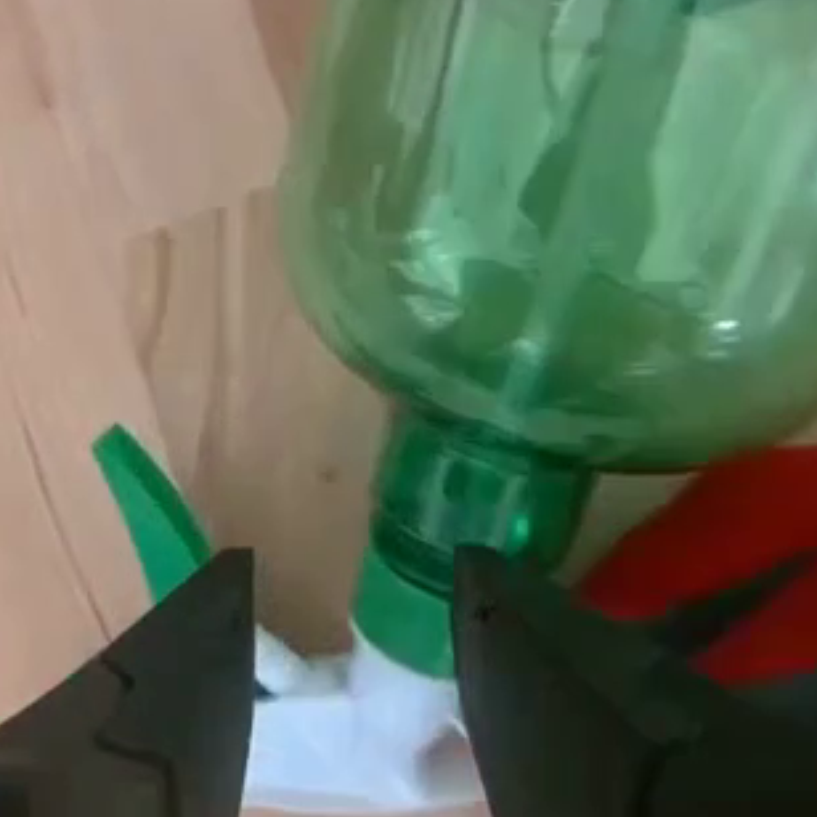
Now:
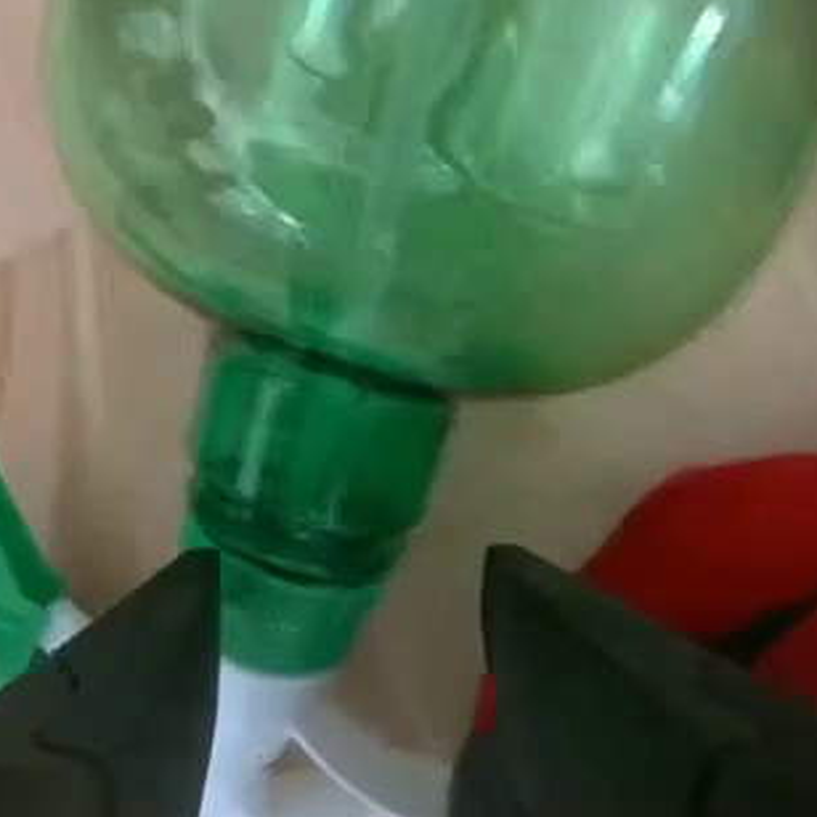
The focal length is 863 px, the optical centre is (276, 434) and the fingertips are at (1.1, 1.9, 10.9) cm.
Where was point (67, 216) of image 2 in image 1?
[223, 196]
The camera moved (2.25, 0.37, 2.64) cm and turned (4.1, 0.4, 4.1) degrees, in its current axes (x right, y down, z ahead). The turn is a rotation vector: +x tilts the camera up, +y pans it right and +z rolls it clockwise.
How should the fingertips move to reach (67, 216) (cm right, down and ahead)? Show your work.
In image 1: (223, 196)
Lens distortion: small
With the camera's turn undone = (223, 196) rotated by (-4.1, -0.4, -4.1) degrees = (203, 266)
Parallax in x = 203 − 67 = 136 px
Pixels from centre = 203 − 276 = -73 px
Depth = (focal length × move right − pixels from centre × move ahead) / parallax = (863 × 2.25 − (-73) × 2.64) / 136 = (1941.75 − (-192.72)) / 136 = 2134.47 / 136 = 15.7 cm
Right of the camera = (x − centre x) × depth / focal length = (67 − 276) × 15.7 / 863 = -3.8 cm
Down from the camera = (y − centre y) × depth / focal length = (216 − 434) × 15.7 / 863 = -4.0 cm
Offset = (right, down, depth) − fingertips = (-3.8, -4.0, 15.7) − (1.1, 1.9, 10.9) = (-4.9, -5.9, 4.8) cm
Between the fingers? no
